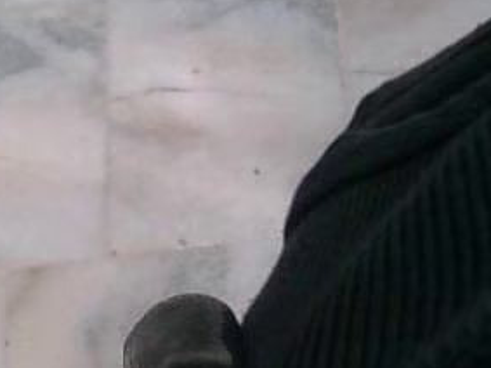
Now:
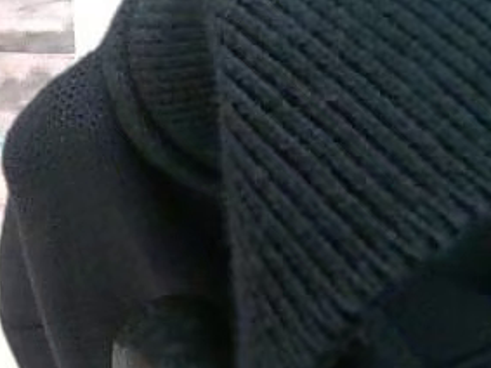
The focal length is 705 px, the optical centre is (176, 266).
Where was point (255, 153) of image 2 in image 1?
moved
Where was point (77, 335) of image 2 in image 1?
moved
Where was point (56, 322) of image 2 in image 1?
moved
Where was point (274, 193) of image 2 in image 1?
moved
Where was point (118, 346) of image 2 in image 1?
on the gripper
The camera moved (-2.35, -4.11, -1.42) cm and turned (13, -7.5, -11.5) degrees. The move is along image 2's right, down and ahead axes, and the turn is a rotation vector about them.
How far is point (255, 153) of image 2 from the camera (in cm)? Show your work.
Match in image 1: it moved, so can't triangulate
Depth ≈ 6.1 cm
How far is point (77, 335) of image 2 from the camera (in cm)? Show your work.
Match in image 1: it moved, so can't triangulate
Depth ≈ 11.8 cm
